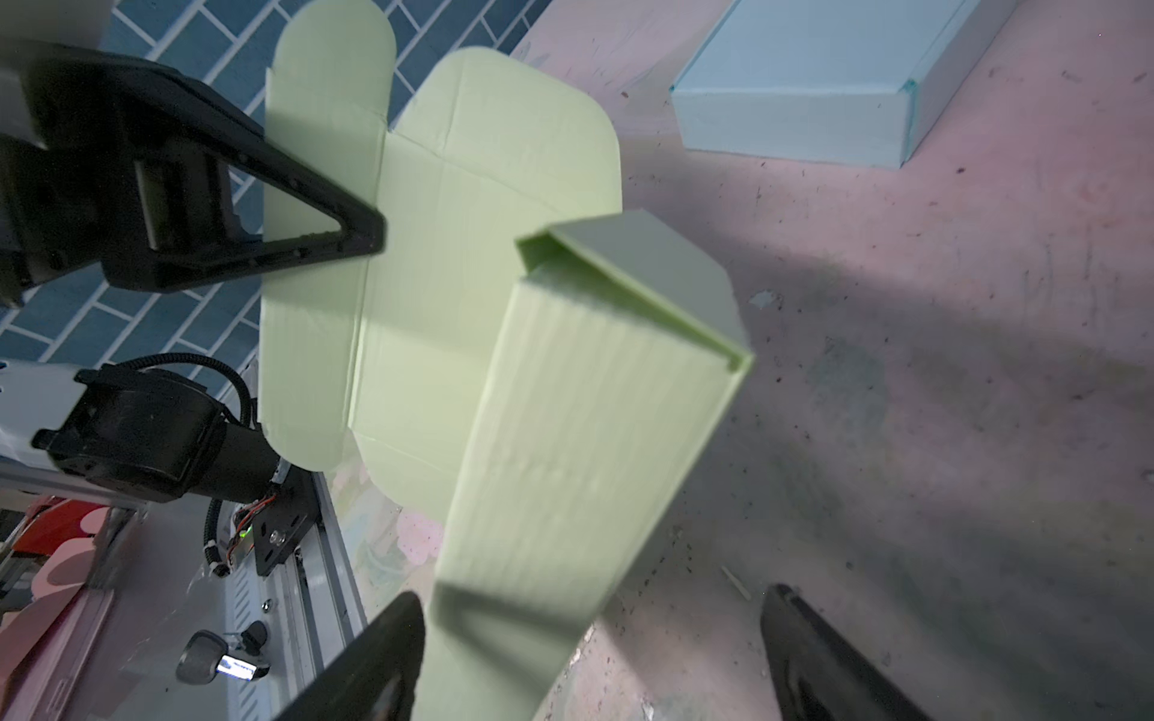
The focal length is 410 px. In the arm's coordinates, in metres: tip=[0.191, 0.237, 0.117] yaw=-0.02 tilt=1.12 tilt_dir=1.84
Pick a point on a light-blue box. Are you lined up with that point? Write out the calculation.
Light-blue box: at (827, 81)
Where the gripper would land if lowered straight down: (582, 610)
Gap right in the picture: about 0.115 m
Gap up in the picture: about 0.230 m
Picture right, in the arm's axes = (cos(yaw), sin(yaw)) = (cos(-0.02), sin(-0.02)) = (1.000, -0.020)
Picture up, in the arm's axes = (-sin(yaw), cos(yaw)) = (0.020, 1.000)
Move = gap right * picture right + gap up * picture up = 0.115 * (1.000, -0.020) + 0.230 * (0.020, 1.000) = (0.120, 0.228) m
Goal = tip + move = (0.191, 0.237) + (0.120, 0.228) = (0.311, 0.465) m
Distance to move = sqrt(0.120^2 + 0.228^2) = 0.258 m
Lined up (within 0.02 m)? 0.258 >= 0.02, so no
